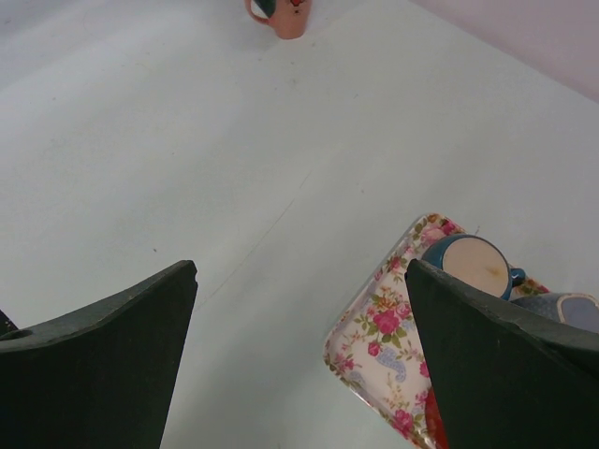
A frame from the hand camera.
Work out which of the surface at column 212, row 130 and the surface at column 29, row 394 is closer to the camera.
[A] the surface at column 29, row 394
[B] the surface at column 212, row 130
A
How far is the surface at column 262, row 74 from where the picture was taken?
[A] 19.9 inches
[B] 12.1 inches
A
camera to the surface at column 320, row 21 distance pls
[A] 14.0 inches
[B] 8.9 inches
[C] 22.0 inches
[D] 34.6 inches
C
